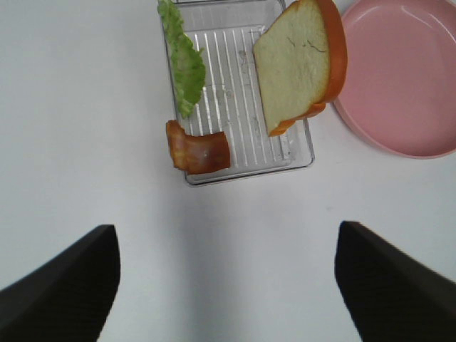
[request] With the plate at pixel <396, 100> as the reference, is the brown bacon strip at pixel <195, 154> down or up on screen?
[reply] Down.
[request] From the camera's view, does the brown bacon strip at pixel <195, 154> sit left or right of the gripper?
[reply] Left.
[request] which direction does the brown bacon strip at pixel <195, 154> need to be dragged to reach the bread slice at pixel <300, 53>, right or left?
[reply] Right.
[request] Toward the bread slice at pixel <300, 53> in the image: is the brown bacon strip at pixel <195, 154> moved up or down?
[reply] Up.
